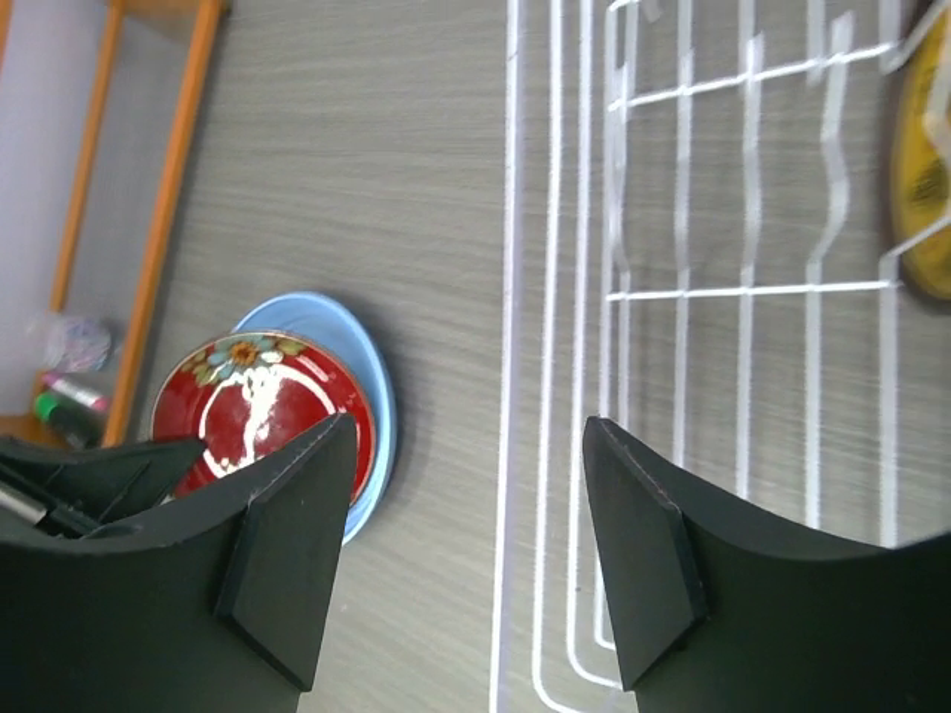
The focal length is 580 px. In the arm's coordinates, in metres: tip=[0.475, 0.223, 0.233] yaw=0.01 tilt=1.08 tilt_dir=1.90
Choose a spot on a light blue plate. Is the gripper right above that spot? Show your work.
Light blue plate: at (312, 315)
Where the gripper would land: (657, 425)
Gap right in the picture ≈ -0.255 m
Gap up in the picture ≈ 0.083 m
Picture right, in the arm's axes = (cos(yaw), sin(yaw)) = (cos(0.01), sin(0.01)) = (1.000, 0.010)
Picture up, in the arm's axes = (-sin(yaw), cos(yaw)) = (-0.010, 1.000)
Move = gap right × picture right + gap up × picture up = -0.255 × (1.000, 0.010) + 0.083 × (-0.010, 1.000) = (-0.256, 0.080) m
Goal = tip + move = (0.475, 0.223) + (-0.256, 0.080) = (0.219, 0.303) m
Distance to move = √((-0.256)² + 0.080²) = 0.268 m
Lined up (within 0.02 m)? 0.268 ≥ 0.02, so no
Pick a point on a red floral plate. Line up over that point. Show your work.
Red floral plate: at (245, 392)
Where the gripper would land: (657, 425)
Gap right in the picture ≈ -0.278 m
Gap up in the picture ≈ 0.022 m
Picture right, in the arm's axes = (cos(yaw), sin(yaw)) = (cos(0.01), sin(0.01)) = (1.000, 0.010)
Picture up, in the arm's axes = (-sin(yaw), cos(yaw)) = (-0.010, 1.000)
Move = gap right × picture right + gap up × picture up = -0.278 × (1.000, 0.010) + 0.022 × (-0.010, 1.000) = (-0.278, 0.019) m
Goal = tip + move = (0.475, 0.223) + (-0.278, 0.019) = (0.197, 0.242) m
Distance to move = √((-0.278)² + 0.019²) = 0.279 m
Lined up to begin with (within 0.02 m)? 0.279 ≥ 0.02, so no
